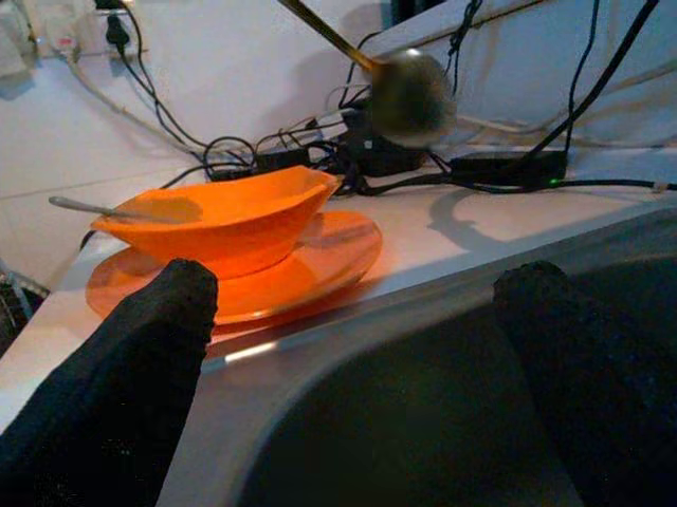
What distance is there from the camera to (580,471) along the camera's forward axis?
70mm

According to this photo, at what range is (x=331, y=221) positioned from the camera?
405 millimetres

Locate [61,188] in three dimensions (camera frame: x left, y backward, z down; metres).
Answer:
(0.471, -0.714, -0.100)

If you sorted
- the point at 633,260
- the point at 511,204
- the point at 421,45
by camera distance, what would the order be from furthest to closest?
the point at 421,45 → the point at 511,204 → the point at 633,260

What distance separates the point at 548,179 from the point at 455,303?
11.25 inches

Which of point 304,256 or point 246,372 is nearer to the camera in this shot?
point 246,372

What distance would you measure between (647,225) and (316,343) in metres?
0.259

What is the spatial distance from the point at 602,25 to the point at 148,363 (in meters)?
0.486

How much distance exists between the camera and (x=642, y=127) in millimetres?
397

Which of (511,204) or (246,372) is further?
(511,204)

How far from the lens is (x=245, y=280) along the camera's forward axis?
307 mm

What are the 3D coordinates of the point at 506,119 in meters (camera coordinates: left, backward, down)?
(-0.211, -0.536, -0.162)

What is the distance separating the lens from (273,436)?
0.180 meters

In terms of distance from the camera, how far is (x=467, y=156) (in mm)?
548

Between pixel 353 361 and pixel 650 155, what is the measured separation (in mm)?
361

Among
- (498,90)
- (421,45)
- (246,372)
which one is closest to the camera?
(246,372)

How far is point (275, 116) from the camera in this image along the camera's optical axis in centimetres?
81.2

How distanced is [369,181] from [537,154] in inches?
10.23

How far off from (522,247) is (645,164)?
0.190 m

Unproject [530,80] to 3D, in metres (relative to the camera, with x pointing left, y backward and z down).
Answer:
(-0.221, -0.489, -0.194)

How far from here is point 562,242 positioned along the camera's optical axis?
0.302 m

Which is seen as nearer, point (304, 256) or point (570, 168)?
point (304, 256)

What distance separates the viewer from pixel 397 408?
230 mm
